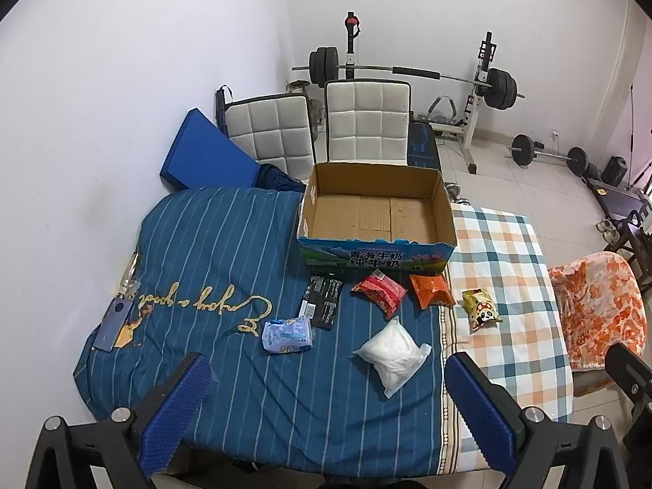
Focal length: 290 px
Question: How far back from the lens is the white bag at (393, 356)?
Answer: About 0.473 meters.

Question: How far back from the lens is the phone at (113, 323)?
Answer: About 0.562 meters.

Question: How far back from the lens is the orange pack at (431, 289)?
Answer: About 0.555 meters.

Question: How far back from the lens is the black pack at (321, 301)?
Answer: About 0.597 meters.

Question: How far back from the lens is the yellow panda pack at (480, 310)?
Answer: About 0.536 meters.

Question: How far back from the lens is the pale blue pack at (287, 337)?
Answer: About 0.526 meters.

